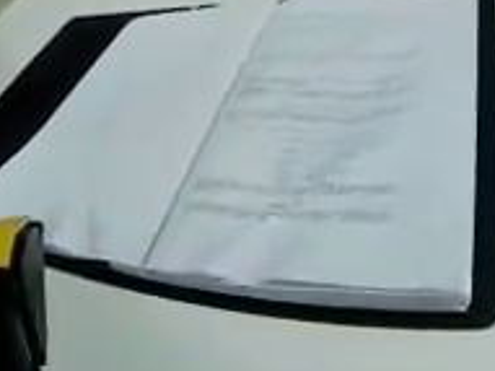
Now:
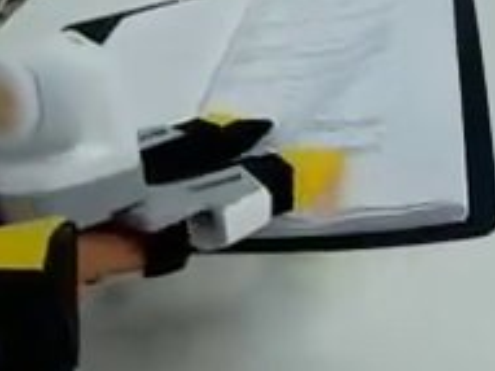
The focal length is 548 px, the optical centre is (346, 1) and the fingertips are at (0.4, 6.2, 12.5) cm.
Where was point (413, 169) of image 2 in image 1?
[419, 248]
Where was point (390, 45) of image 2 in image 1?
[407, 98]
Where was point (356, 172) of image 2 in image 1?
[360, 243]
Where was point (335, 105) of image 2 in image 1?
[345, 163]
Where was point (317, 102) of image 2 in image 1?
[326, 156]
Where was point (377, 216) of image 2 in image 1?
[378, 295]
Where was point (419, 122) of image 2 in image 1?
[430, 194]
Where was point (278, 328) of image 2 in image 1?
out of view
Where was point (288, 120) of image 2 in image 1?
[294, 173]
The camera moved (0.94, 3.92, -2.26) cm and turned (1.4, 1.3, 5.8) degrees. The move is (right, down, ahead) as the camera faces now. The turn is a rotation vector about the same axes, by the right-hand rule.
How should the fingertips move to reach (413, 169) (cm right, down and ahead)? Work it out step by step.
In image 1: (419, 248)
Lens distortion: too large to triangulate
Depth ≈ 27.5 cm
Right of the camera ≈ 3.5 cm
Down from the camera ≈ 8.8 cm
Offset = (right, down, depth) - fingertips = (3.5, 8.8, 27.5) - (0.4, 6.2, 12.5) = (3.1, 2.6, 15.0) cm
Is that point where the fingertips would close? no
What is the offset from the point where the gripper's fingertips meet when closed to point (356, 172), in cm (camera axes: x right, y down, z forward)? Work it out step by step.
In image 1: (360, 243)
Lens distortion: too large to triangulate
Depth ≈ 28.5 cm
Right of the camera ≈ 0.5 cm
Down from the camera ≈ 9.2 cm
Offset = (right, down, depth) - fingertips = (0.5, 9.2, 28.5) - (0.4, 6.2, 12.5) = (0.1, 3.0, 16.0) cm
Is that point where the fingertips would close? no
